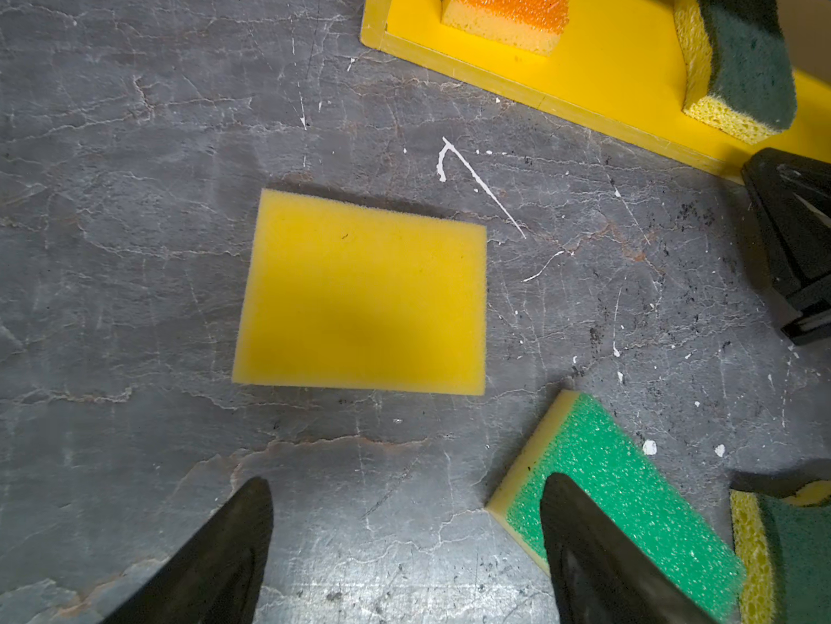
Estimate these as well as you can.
Which direction, left or right, should a viewer glance to move from the bright green rectangular sponge at (580, 444) over to the yellow foam sponge at (363, 311) in this picture? Left.
Which one, the bright green rectangular sponge at (580, 444) or the yellow foam sponge at (363, 311), is not the leftmost of the two? The bright green rectangular sponge.
